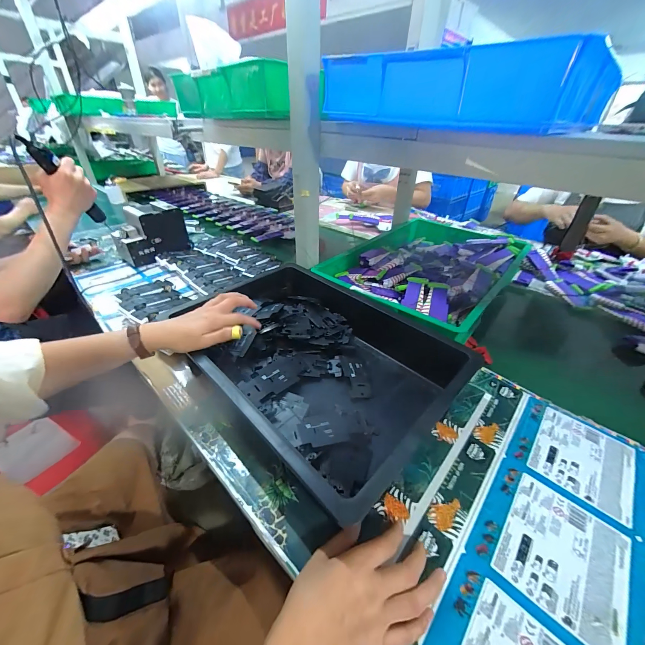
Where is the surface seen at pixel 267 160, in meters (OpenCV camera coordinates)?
(-0.350, -1.030, 1.815)

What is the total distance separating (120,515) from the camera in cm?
54.7

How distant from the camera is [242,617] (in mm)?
388

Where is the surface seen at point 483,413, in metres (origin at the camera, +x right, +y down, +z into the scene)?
(0.252, 0.143, 0.448)

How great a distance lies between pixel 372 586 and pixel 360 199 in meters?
1.365

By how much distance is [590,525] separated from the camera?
0.326 metres

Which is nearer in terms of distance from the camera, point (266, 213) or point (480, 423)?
point (480, 423)

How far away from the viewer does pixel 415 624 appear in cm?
25.4

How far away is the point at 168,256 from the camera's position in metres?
0.856

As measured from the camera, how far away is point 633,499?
1.145 feet

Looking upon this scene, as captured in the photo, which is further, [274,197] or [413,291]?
[274,197]

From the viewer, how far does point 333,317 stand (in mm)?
587

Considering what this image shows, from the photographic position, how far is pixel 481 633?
10.33 inches

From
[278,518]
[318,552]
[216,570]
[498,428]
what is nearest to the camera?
[318,552]

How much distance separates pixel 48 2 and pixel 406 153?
7.103ft

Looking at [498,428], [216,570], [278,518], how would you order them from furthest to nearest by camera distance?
[216,570] > [498,428] > [278,518]

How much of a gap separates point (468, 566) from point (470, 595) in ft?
0.077

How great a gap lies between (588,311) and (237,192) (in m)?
1.612

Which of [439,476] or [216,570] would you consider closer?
[439,476]

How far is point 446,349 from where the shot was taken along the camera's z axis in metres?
0.453

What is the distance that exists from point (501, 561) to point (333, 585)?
0.603 feet

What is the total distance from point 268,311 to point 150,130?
1094 millimetres

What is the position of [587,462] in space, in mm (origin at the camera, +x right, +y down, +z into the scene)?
(357, 188, 385)
